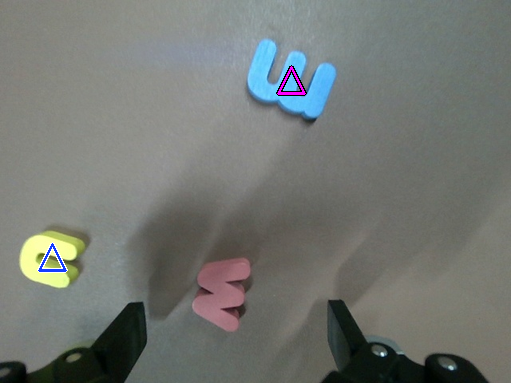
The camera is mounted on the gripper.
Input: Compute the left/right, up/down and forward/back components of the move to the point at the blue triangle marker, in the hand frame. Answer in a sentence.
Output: I'd say 0.089m left, 0.030m up and 0.011m back.
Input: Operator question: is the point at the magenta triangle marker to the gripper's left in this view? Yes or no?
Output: No.
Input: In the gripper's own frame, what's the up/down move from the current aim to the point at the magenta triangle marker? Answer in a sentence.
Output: Jog 0.112m up.
